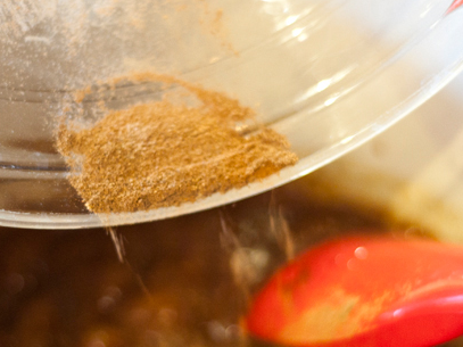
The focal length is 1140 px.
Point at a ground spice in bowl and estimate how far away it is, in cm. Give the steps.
Location: (170, 149)
Endpoints: (65, 158), (286, 138)
Span in pixels = √((286 − 65)² + (158 − 138)²) = 222 px
Real span ≈ 5.4 cm
Depth = focal length × real span / span in pixels = 1140 × 5.4 / 222 = 27.7 cm
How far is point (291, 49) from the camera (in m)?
0.29
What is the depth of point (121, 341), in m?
0.35
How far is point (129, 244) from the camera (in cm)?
37.9
